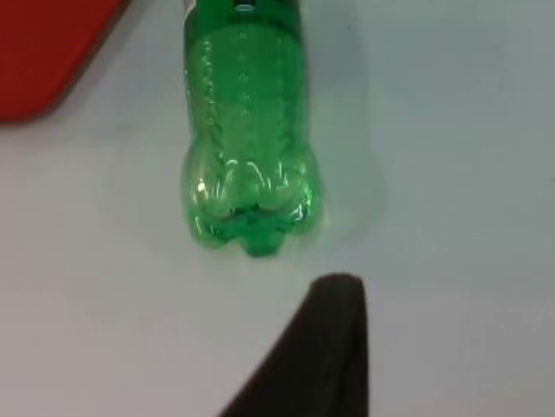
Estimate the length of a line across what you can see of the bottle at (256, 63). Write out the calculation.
Physical span ≈ 5.7 cm
Edge pixels: (185, 63), (305, 63)
Apparent span = 305 − 185 = 120 px
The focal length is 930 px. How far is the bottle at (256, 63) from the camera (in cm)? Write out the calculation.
Distance from the camera = focal length × physical span ÷ apparent span = 930 × 5.7 ÷ 120 = 44.2 cm
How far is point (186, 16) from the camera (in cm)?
47.7
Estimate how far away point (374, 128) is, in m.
0.483
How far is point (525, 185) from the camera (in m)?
0.458
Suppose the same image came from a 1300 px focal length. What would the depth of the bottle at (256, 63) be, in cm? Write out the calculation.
Distance from the camera = focal length × physical span ÷ apparent span = 1300 × 5.7 ÷ 120 = 61.8 cm
